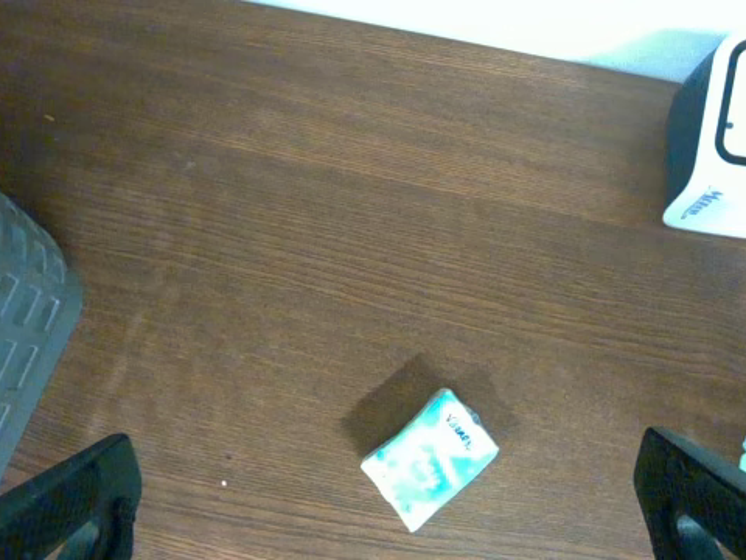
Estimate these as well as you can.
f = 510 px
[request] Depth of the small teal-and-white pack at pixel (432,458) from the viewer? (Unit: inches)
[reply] 12.5 inches
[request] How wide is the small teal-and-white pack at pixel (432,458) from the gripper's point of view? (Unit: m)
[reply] 0.051 metres
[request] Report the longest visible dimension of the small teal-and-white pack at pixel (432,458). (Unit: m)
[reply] 0.076 metres
